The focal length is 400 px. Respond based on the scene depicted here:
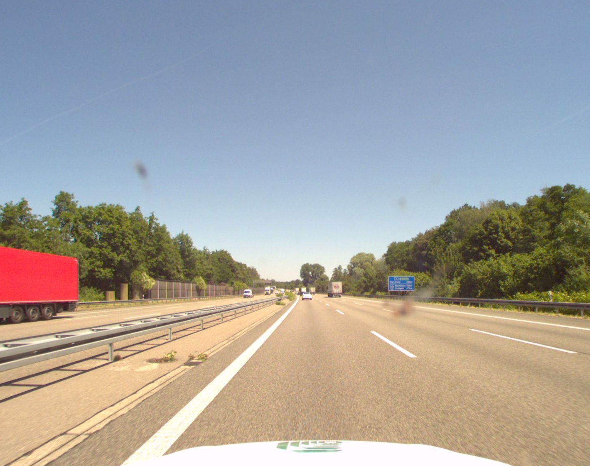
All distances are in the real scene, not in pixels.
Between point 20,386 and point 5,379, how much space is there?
0.73 meters

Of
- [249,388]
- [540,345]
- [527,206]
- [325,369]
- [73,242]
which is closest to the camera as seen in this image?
[249,388]

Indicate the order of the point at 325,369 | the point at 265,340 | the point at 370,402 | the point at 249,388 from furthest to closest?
the point at 265,340 > the point at 325,369 > the point at 249,388 > the point at 370,402

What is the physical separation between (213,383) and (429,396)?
3491 mm

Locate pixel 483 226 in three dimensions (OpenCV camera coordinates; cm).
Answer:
(3437, -95, 7358)

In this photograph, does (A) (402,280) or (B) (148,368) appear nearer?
(B) (148,368)

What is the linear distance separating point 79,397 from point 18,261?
20.3 m

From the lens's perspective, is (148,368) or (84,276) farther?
(84,276)

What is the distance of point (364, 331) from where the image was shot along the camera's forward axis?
47.6 feet

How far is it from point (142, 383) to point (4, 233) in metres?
45.8

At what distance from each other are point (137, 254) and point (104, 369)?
52.8m

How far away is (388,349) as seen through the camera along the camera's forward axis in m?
9.95

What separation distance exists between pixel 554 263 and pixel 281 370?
29835 mm

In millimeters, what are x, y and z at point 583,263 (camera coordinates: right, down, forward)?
(18530, 1955, 25355)

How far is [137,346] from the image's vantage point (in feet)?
36.8

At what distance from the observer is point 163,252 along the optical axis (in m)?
70.8

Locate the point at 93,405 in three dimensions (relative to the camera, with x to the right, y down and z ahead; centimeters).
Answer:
(-278, 235, 534)

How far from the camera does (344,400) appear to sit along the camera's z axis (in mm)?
5297

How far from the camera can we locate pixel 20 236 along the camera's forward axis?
45415 mm

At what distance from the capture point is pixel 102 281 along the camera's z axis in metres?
62.4

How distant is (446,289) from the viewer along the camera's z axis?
160 feet

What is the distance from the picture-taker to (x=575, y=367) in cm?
710

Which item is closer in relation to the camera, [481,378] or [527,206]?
[481,378]
